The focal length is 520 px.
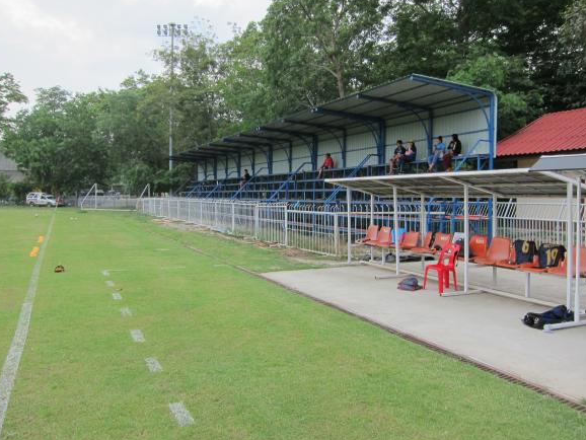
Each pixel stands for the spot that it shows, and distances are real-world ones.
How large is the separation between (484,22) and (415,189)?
2021 centimetres

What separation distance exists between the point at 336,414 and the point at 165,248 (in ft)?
43.1

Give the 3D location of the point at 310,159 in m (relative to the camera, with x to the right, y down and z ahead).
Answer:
(0.99, -3.38, 29.13)

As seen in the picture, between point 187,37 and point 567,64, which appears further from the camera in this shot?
point 187,37

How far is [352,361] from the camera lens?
5.54m

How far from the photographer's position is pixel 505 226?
14884 millimetres

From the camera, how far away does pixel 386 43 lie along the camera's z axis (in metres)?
29.1

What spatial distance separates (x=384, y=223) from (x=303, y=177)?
11437mm

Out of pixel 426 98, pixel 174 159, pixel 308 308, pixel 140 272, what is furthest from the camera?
pixel 174 159

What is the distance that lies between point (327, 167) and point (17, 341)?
20709 mm

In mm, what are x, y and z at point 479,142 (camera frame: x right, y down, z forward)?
(6693, -2791, 18677)

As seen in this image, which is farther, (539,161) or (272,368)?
(539,161)

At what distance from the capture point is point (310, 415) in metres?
4.19

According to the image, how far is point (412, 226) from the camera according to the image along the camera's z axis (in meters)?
16.9

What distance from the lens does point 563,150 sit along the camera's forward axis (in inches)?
732

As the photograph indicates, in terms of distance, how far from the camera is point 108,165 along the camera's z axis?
61.4 m

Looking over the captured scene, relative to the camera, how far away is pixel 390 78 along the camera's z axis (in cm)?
2875

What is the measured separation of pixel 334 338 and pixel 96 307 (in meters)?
3.81

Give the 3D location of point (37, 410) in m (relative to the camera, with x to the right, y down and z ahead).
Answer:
(-2.09, 1.55, 4.27)

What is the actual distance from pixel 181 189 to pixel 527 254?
4438 cm

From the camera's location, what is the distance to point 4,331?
6601 millimetres

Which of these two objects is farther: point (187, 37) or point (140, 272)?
point (187, 37)

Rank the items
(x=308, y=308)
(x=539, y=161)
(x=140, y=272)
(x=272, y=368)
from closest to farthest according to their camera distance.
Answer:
(x=272, y=368)
(x=539, y=161)
(x=308, y=308)
(x=140, y=272)
